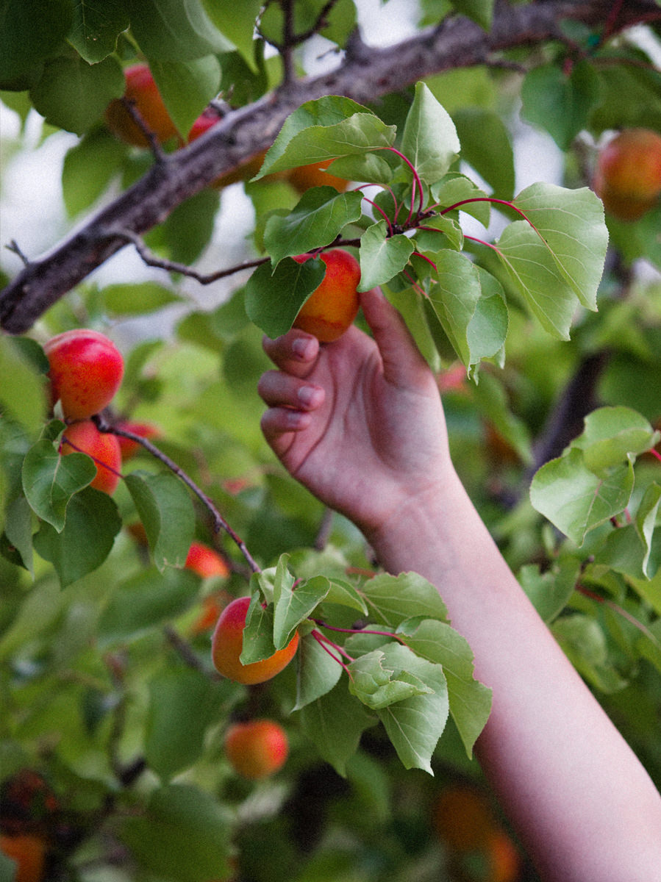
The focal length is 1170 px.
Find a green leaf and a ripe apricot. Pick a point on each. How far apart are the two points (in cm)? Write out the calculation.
Green leaf: pixel (326, 134), depth: about 54.0 cm
Ripe apricot: pixel (331, 296), depth: about 63.9 cm
Offset across the image: about 6.3 cm
Depth offset = 63.9 - 54.0 = 9.9 cm
Total distance = sqrt(offset across the image^2 + depth offset^2) = sqrt(6.3^2 + 9.9^2) = 11.7 cm
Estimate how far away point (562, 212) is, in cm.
56.0
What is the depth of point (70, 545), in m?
0.611
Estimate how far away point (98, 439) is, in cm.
63.3
